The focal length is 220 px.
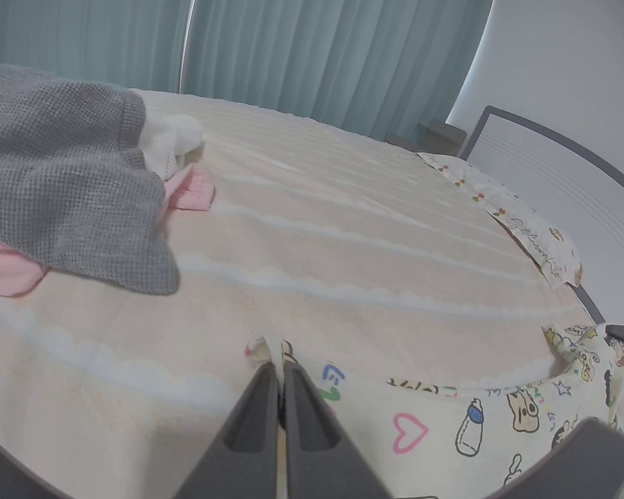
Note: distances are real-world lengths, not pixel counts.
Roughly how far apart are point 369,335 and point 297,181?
8.52 inches

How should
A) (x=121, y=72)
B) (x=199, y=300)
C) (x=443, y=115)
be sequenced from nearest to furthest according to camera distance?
(x=199, y=300), (x=121, y=72), (x=443, y=115)

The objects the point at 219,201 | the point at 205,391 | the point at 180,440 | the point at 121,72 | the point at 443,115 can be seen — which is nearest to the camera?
the point at 180,440

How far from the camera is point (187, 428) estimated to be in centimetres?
6.9

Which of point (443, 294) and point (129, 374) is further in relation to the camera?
point (443, 294)

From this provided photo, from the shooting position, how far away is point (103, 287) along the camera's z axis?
0.10 m

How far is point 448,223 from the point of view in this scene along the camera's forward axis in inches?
15.03

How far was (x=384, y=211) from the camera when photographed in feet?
1.02

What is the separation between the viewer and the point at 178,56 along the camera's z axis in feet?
2.59

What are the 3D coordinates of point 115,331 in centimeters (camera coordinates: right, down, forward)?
(-9.9, 4.3, 8.3)

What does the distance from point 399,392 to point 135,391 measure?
130mm

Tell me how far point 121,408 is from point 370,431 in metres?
0.11

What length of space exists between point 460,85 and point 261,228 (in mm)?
1755

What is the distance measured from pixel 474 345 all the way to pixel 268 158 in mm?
348

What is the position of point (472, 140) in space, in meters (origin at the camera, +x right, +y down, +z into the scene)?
(0.938, -0.614, 1.073)

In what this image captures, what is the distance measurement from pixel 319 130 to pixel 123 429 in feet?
2.73

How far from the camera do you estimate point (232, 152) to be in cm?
30.4

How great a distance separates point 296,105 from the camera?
1.11m

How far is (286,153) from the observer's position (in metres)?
0.38

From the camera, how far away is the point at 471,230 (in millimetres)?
417

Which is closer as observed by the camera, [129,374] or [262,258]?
[129,374]

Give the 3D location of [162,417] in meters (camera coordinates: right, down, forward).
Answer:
(-0.060, 0.073, 0.067)

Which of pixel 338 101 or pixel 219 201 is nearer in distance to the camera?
pixel 219 201
